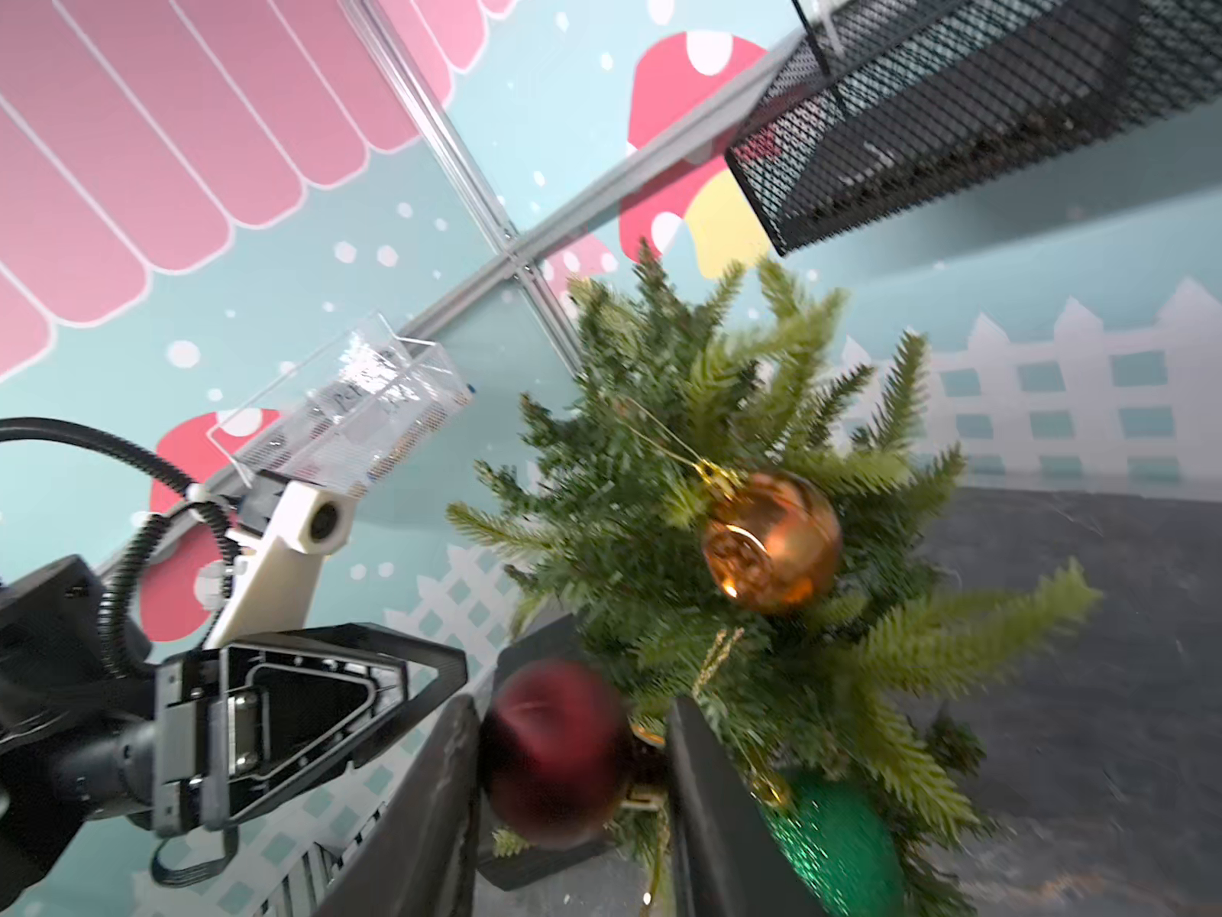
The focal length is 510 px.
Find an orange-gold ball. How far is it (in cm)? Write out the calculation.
Position in the image: (770, 539)
Endpoints: (712, 573), (834, 511)
Size in the image = √((834 − 712)² + (573 − 511)²) = 137 px
True size ≈ 4.7 cm
Depth = focal length × true size / size in the image = 510 × 4.7 / 137 = 17.5 cm
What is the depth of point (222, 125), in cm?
63.2
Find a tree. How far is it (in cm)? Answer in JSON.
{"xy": [836, 727], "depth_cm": 20.2}
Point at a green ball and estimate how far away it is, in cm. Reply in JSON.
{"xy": [831, 835], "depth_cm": 18.3}
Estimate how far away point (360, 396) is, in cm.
64.5
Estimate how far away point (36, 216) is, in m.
0.541
